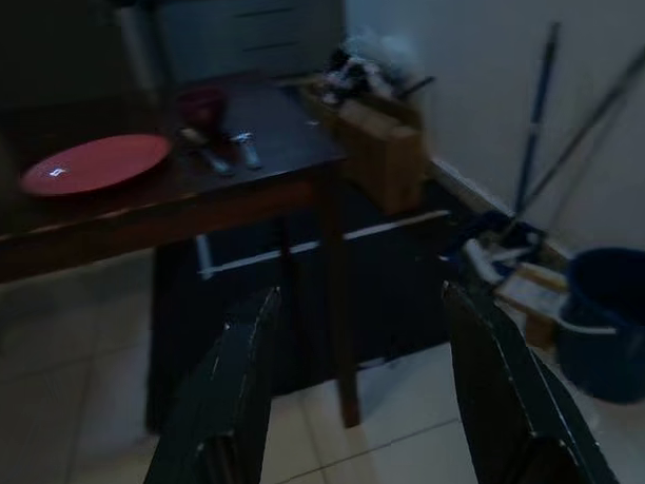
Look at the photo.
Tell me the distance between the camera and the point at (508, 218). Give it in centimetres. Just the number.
141

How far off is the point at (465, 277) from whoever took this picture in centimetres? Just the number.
132

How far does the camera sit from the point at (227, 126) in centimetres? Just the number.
78

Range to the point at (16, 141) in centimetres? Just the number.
85

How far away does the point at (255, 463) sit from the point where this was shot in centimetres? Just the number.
8

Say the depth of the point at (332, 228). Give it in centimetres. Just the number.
66

